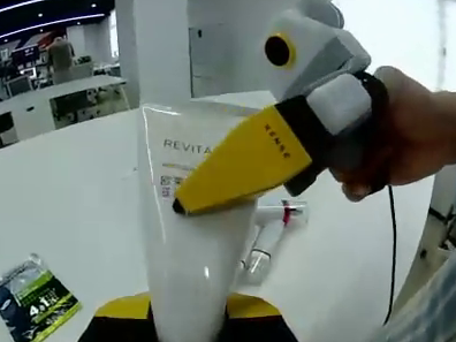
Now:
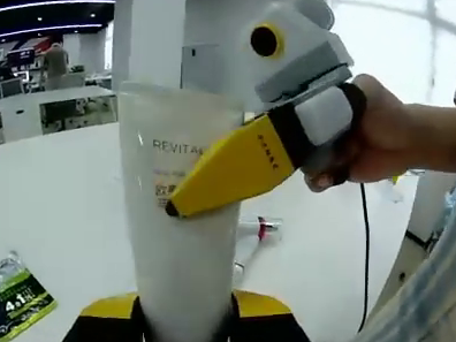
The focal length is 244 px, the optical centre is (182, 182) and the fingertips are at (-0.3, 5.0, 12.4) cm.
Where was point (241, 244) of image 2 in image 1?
[266, 231]
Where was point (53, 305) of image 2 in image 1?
[77, 307]
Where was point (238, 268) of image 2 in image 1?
[265, 257]
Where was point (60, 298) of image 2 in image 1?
[83, 299]
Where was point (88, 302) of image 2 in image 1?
[103, 302]
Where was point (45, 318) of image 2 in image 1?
[70, 320]
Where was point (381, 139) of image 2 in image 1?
[408, 130]
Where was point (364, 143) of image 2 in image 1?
[394, 139]
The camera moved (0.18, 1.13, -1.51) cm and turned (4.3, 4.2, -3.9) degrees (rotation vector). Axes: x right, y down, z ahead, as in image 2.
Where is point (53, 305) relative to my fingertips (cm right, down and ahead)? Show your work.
In image 1: (77, 307)
Lens distortion: too large to triangulate
Depth ≈ 26.8 cm
Right of the camera ≈ -17.7 cm
Down from the camera ≈ 16.9 cm
From the fingertips = (right, down, depth) - fingertips = (-17.7, 16.9, 26.8) - (-0.3, 5.0, 12.4) = (-17.4, 11.9, 14.4) cm
Between the fingers? no
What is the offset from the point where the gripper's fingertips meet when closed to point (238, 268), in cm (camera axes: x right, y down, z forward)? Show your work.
In image 1: (265, 257)
Lens distortion: small
Corrected for the turn = (265, 257) rotated by (-4.3, -4.2, 3.9) degrees = (242, 281)
Parallax in y = 281 - 268 = 13 px
Pixels from centre = 281 - 182 = 99 px
Depth = (focal length * move down - pixels from centre * move ahead) / parallax = (244 * 1.13 - 99 * (-1.51)) / 13 = (275.72 - (-149.49)) / 13 = 425.21 / 13 = 32.7 cm
Right of the camera ≈ 8.0 cm
Down from the camera ≈ 12.4 cm
From the fingertips = (right, down, depth) - fingertips = (8.0, 12.4, 32.7) - (-0.3, 5.0, 12.4) = (8.3, 7.4, 20.3) cm
Between the fingers? no
